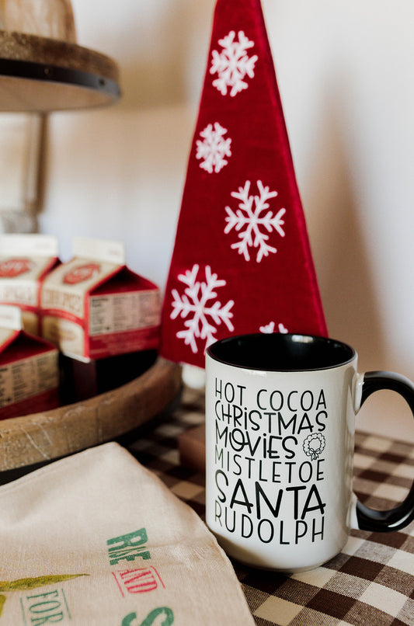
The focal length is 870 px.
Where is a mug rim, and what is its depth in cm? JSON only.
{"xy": [282, 339], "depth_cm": 51.8}
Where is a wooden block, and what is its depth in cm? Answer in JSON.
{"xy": [193, 448], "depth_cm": 58.2}
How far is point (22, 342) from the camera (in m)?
0.61
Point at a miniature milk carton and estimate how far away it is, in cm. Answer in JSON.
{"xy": [99, 304], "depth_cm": 62.6}
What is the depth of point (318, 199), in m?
0.66
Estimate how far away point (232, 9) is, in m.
0.58
